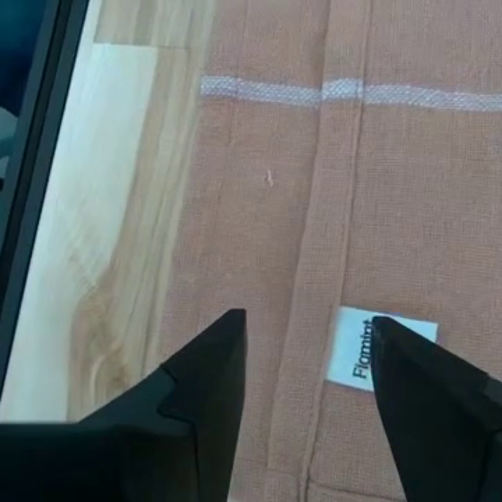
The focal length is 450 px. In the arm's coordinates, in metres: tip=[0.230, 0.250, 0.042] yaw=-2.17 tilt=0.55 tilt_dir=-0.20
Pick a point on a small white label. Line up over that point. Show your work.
Small white label: at (349, 354)
Going straight down, the gripper lands at: (328, 327)
Offset right in the image ≈ 0.006 m
Offset up in the image ≈ -0.009 m
Image right, in the arm's axes = (cos(yaw), sin(yaw)) = (cos(-2.17), sin(-2.17)) = (-0.564, -0.826)
Image up, in the arm's axes = (-sin(yaw), cos(yaw)) = (0.826, -0.564)
Move = offset right × image right + offset up × image up = 0.006 × (-0.564, -0.826) + (-0.009) × (0.826, -0.564) = (-0.011, 0.000) m
Goal = tip + move = (0.230, 0.250) + (-0.011, 0.000) = (0.219, 0.250) m
Distance to move = √((-0.011)² + 0.000²) = 0.011 m
Lined up already (within 0.02 m)? 0.011 < 0.02, so yes
